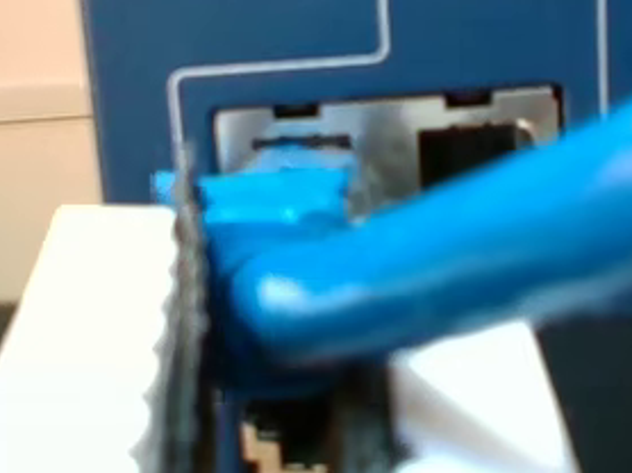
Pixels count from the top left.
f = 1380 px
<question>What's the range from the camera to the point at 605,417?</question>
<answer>Around 84 mm.</answer>
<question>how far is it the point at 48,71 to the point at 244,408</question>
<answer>Around 2279 mm.</answer>
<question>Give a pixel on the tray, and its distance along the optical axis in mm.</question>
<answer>Not in this picture.</answer>
